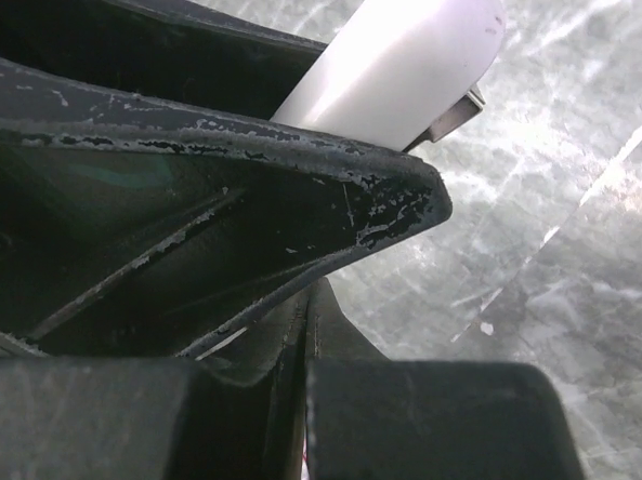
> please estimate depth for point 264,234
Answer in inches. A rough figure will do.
3 in
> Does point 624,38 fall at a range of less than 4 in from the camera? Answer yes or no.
no
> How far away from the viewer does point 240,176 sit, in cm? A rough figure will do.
7 cm
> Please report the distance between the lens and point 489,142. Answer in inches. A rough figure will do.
9 in
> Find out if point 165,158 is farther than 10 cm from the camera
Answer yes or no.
no
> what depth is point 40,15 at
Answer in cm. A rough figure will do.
9 cm
